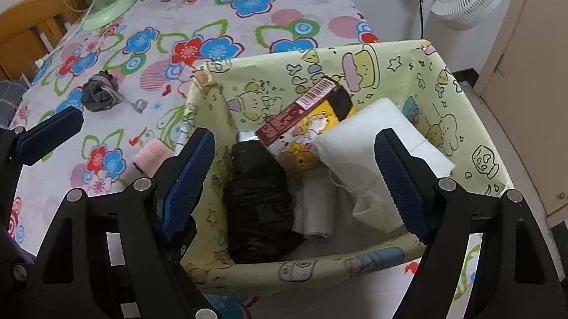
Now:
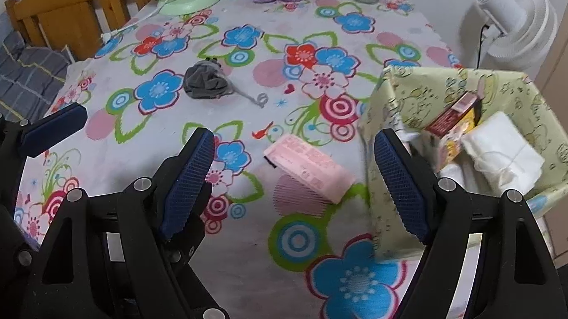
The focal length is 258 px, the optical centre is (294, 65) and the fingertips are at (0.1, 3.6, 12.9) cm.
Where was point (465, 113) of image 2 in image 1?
[310, 109]
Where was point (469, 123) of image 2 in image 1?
[328, 119]
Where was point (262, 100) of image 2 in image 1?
[140, 106]
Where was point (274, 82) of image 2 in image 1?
[155, 85]
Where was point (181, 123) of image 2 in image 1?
[83, 137]
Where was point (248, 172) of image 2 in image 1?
[122, 178]
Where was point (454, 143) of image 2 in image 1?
[304, 147]
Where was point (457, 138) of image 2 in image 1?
[309, 140]
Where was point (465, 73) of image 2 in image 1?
[314, 55]
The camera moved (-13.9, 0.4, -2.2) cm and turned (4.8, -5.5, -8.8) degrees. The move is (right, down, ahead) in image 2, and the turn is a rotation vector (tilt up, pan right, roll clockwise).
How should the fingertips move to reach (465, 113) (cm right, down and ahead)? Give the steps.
Same point in image 1: (310, 109)
Lens distortion: too large to triangulate
Depth ~ 20.1 cm
Right of the camera ~ 16.2 cm
Down from the camera ~ 4.5 cm
From the fingertips = (right, down, depth) - fingertips = (16.2, 4.5, 20.1) - (0.1, 3.6, 12.9) = (16.1, 0.9, 7.2) cm
Between the fingers? no
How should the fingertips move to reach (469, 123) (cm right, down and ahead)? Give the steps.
Same point in image 1: (328, 119)
Lens distortion: too large to triangulate
Depth ~ 20.6 cm
Right of the camera ~ 17.3 cm
Down from the camera ~ 5.7 cm
From the fingertips = (right, down, depth) - fingertips = (17.3, 5.7, 20.6) - (0.1, 3.6, 12.9) = (17.2, 2.1, 7.7) cm
Between the fingers? no
